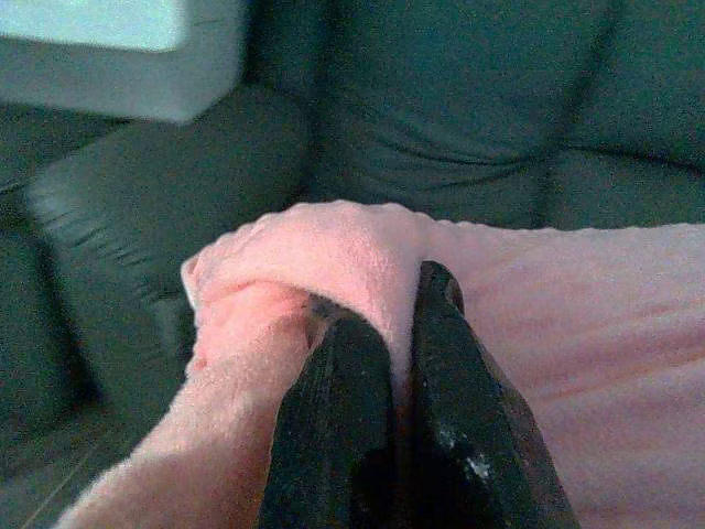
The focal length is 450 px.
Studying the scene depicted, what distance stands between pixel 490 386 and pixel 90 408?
1048 mm

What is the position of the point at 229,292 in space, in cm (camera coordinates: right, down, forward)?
(-3.2, 0.7, 11.4)

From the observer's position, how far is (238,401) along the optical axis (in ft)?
0.25

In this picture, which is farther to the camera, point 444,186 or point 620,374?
point 444,186

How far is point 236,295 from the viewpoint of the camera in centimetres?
11.2

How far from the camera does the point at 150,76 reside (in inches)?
23.77

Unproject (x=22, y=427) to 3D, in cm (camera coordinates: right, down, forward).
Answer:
(-65.1, 32.0, 86.1)

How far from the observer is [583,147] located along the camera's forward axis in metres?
0.93

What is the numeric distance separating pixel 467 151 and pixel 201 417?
89.0 cm

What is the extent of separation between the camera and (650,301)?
0.12 meters

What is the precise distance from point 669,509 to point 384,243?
0.07 metres

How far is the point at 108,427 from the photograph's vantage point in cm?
88.9

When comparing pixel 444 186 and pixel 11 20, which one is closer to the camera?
pixel 11 20

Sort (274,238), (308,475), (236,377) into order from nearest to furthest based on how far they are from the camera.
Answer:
(308,475) < (236,377) < (274,238)

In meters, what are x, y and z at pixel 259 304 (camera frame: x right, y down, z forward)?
(-0.022, 0.010, 0.104)

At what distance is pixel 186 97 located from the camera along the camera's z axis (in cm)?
65.6

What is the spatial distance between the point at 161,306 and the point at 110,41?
329mm

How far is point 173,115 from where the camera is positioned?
2.160ft

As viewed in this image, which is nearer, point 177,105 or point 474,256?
point 474,256

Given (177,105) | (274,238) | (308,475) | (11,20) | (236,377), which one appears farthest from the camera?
(177,105)

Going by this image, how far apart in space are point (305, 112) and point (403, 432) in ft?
3.09

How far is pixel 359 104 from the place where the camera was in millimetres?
884
